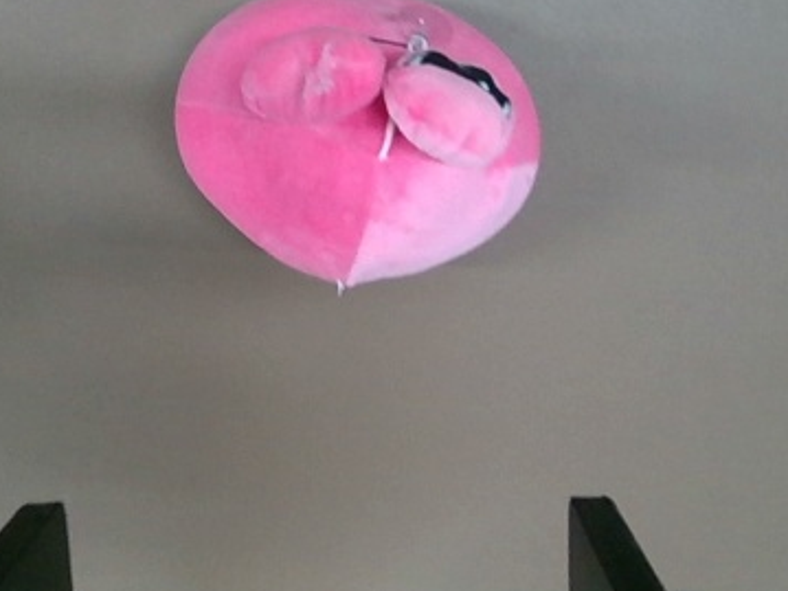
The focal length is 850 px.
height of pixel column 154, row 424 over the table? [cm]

It's 0.0 cm up.

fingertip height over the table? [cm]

The tips are 36.6 cm up.

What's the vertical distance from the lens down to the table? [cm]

The camera is at 51.2 cm.

